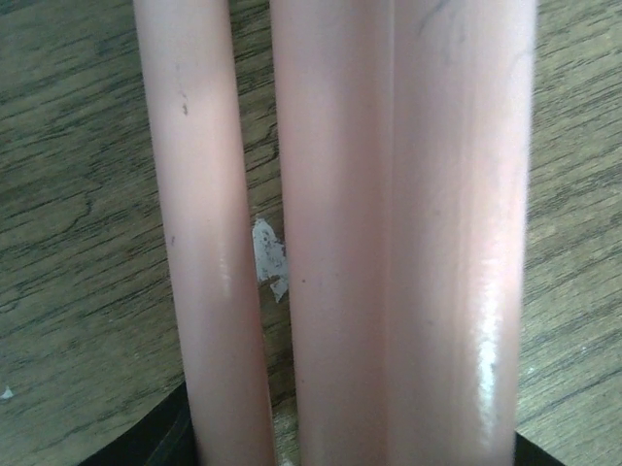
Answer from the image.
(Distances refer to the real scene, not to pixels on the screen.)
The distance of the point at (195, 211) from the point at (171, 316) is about 4.2 cm.
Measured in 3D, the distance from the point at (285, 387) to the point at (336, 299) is 4.7 cm.
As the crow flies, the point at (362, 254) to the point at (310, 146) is 2.0 cm.
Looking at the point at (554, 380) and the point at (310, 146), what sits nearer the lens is the point at (310, 146).
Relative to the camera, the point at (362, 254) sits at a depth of 6.4 cm.
